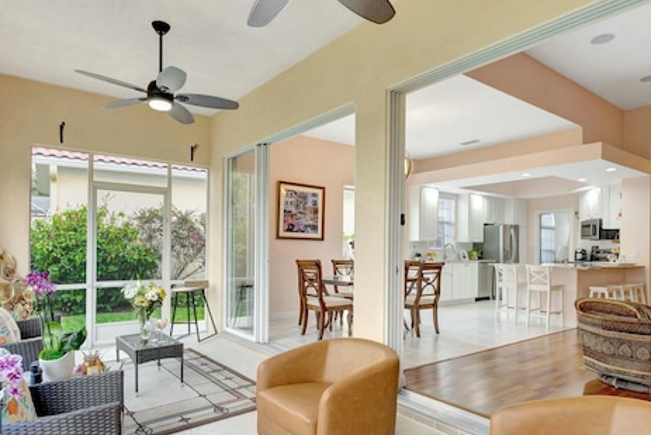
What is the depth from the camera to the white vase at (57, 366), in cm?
248.8
